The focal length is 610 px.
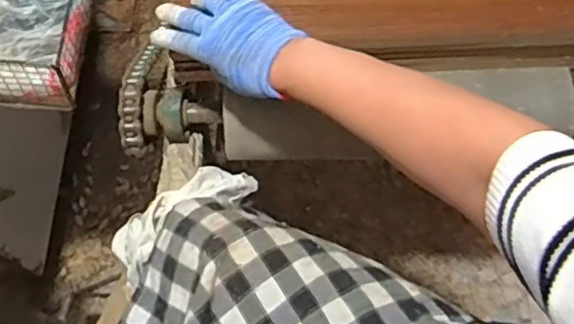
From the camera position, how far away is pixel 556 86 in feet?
2.31

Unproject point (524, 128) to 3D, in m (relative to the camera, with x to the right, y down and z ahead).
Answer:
(0.161, -0.023, 0.419)

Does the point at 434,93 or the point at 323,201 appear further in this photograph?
the point at 323,201

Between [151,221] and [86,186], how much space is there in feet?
2.37

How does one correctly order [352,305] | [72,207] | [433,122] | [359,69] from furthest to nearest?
[72,207], [352,305], [359,69], [433,122]

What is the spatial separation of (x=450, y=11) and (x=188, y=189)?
36.0 centimetres

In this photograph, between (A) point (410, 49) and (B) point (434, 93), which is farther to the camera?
(A) point (410, 49)

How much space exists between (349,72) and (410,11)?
0.655ft

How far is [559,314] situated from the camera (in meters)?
0.32

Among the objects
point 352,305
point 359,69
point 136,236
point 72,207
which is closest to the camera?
point 359,69

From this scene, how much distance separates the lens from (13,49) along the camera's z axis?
607mm

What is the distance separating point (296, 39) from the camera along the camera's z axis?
0.55 meters

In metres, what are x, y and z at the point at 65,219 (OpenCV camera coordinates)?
(-0.498, 0.128, 1.354)

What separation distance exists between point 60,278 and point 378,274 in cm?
88.2

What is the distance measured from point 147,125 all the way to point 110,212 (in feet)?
2.25

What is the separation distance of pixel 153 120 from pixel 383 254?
31.85 inches

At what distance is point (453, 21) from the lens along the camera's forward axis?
650 millimetres

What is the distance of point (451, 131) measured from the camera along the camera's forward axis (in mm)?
438

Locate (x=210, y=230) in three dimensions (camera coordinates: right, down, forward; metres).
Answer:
(-0.082, 0.072, 0.649)

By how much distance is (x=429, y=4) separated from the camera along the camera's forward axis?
65.6 cm

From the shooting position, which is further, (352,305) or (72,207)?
(72,207)

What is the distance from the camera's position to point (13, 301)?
1257 millimetres

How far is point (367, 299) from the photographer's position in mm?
605
